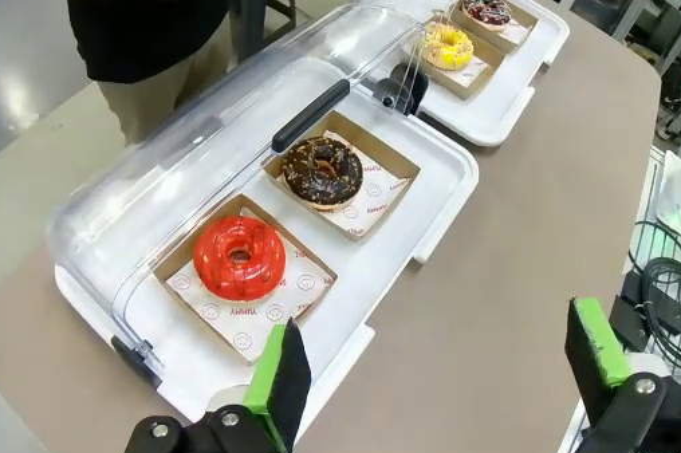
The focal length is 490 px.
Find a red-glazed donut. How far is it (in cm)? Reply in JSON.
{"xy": [239, 255], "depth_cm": 49.1}
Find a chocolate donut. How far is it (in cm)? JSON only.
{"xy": [322, 170], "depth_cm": 59.0}
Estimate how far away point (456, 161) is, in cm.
70.7
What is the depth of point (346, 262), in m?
0.551
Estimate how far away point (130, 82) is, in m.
0.723
